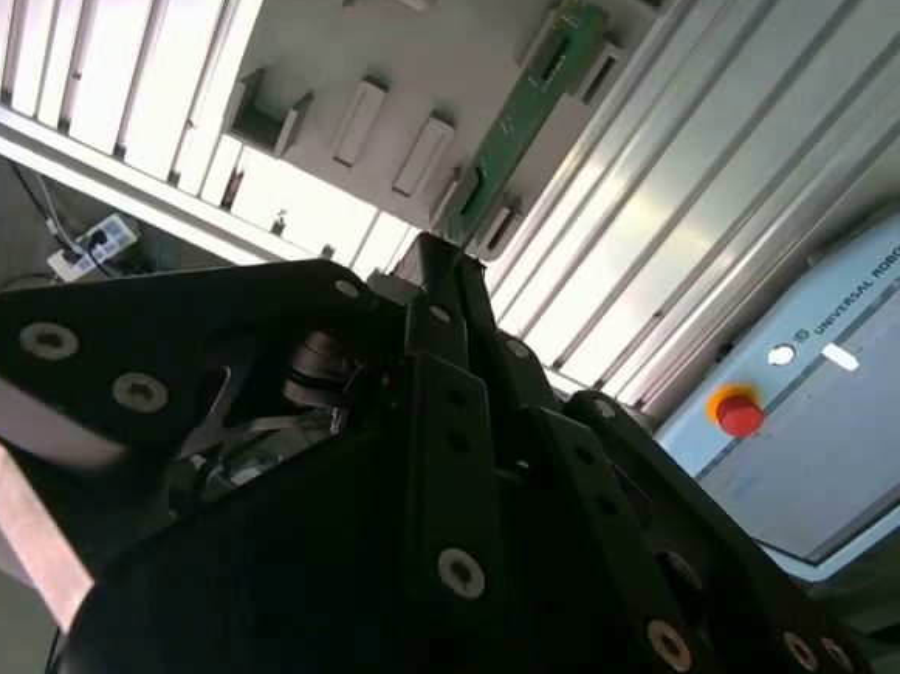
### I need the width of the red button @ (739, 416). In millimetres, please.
The true width of the red button @ (739, 416) is 30 mm.

